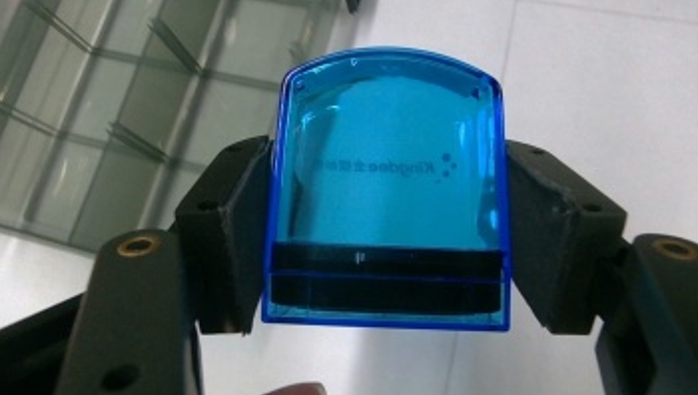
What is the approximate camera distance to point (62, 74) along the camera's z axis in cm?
23.3

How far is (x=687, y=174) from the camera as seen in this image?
187mm

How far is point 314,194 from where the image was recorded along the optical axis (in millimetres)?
95

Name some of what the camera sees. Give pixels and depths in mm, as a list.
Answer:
- translucent blue plastic block [389, 188]: 95 mm

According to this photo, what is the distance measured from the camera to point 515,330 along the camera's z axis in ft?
0.585

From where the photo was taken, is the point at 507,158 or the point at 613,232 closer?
the point at 613,232

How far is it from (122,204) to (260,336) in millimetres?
94

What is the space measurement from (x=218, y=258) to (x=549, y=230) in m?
0.063

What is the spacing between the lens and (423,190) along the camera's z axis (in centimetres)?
9.5

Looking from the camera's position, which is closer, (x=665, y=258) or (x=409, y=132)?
(x=665, y=258)

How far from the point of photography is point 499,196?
95mm

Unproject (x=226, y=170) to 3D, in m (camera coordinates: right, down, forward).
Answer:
(-0.025, -0.006, 0.090)

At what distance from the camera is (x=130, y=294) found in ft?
0.209

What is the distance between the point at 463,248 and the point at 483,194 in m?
0.013

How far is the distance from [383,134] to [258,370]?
13.4 cm

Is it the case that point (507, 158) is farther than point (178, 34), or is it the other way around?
point (178, 34)

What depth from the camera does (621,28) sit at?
0.207 m

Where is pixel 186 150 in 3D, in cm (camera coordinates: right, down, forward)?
(-8.0, -2.3, 21.4)
